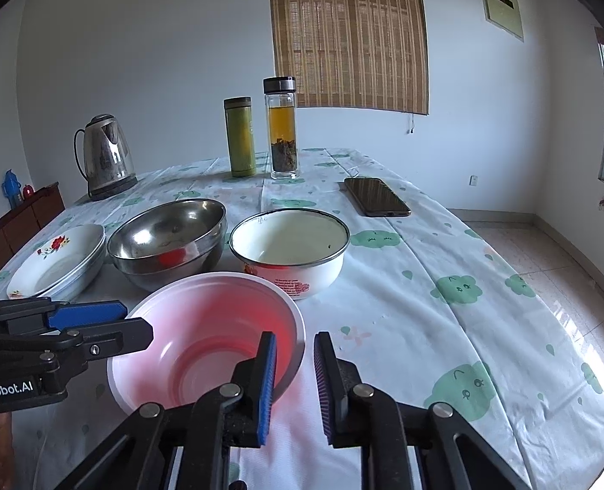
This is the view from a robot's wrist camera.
Prompt: Estimate how far from the lens the black phone @ <378, 197> is. Measure in centimeters.
Response: 41.5 centimetres

Prompt: Hey, which is nearer the camera, pixel <315, 318> or the pink plastic bowl @ <208, 328>?
Response: the pink plastic bowl @ <208, 328>

Prompt: please estimate depth for the kettle @ <106, 156>
Measure in centimeters.
Response: 55.7 centimetres

Prompt: what is the distance from camera to the white enamel bowl @ <290, 244> minus the distance to the flowered tablecloth @ <440, 302>
Measure in centimeters.
Response: 6.2 centimetres

